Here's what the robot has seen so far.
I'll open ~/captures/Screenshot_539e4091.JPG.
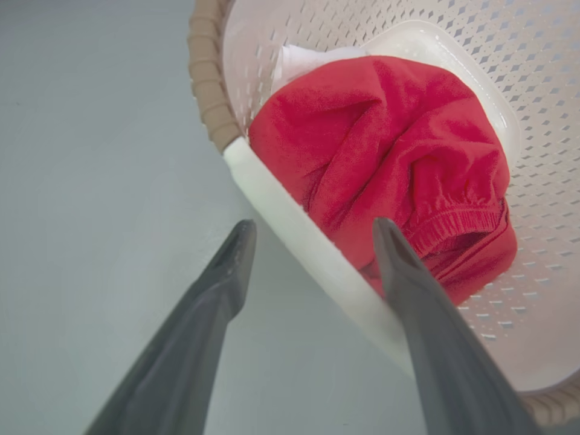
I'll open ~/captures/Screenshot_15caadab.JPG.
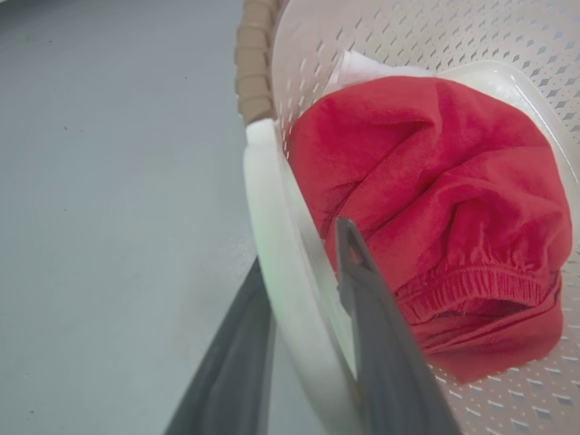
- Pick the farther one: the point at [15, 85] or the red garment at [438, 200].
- The point at [15, 85].
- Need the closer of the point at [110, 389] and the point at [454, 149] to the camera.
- The point at [454, 149].
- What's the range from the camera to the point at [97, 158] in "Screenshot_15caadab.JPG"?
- Approximately 10.3 in.
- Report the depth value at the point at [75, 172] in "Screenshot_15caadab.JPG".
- Approximately 10.2 in.
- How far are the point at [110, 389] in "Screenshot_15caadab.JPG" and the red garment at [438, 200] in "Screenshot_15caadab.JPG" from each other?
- Approximately 11.0 in.
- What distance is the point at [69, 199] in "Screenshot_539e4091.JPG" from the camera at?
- Approximately 10.4 in.
